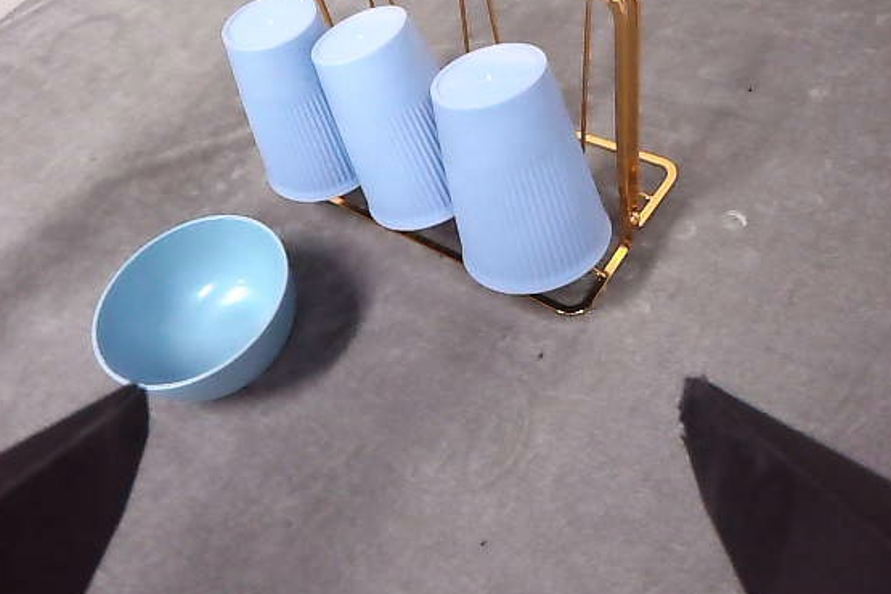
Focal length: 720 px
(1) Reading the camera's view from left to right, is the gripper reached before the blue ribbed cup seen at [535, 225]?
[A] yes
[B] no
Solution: [A]
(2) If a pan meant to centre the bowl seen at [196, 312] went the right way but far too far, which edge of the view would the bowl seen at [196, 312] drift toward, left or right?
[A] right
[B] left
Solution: [A]
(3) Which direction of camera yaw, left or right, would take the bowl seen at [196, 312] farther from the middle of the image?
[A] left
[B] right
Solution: [B]
